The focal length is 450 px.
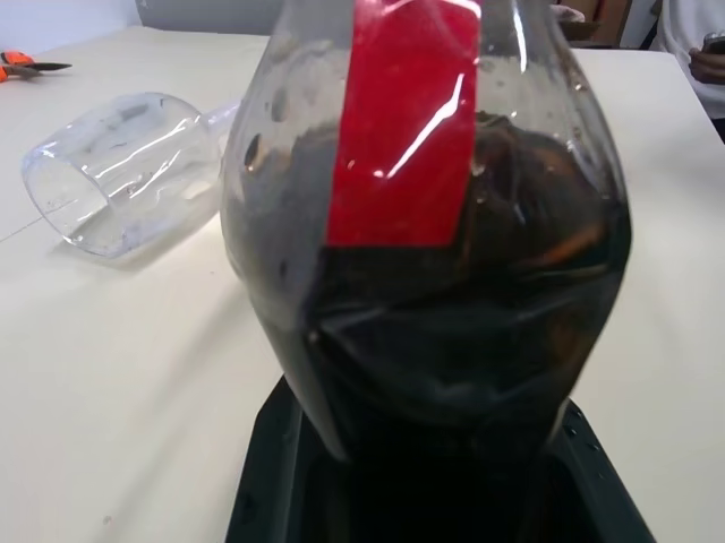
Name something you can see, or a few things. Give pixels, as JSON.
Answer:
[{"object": "red label", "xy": [402, 126]}, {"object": "dark drink", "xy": [453, 341]}, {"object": "wine glass", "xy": [118, 171]}]

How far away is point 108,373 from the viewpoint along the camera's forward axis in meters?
0.175

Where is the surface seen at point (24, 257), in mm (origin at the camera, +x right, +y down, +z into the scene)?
(-183, -9, 238)

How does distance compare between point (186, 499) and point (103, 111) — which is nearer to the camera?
point (186, 499)

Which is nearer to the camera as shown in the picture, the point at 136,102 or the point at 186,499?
the point at 186,499

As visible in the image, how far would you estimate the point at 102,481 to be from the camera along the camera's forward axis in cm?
14.2

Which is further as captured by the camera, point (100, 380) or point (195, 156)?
point (195, 156)

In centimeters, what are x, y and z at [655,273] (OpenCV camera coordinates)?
(13.5, 0.0, 20.4)

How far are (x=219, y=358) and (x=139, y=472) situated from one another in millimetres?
50

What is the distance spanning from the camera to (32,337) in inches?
7.57

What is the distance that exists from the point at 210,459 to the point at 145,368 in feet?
0.174

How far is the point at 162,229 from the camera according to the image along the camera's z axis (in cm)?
23.3

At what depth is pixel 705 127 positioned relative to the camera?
35.2 centimetres

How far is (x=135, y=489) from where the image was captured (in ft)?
0.459

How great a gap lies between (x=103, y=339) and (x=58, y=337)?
0.021 meters

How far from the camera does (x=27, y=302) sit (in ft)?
0.690

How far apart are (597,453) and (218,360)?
0.145 metres

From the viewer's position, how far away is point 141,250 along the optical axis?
242mm
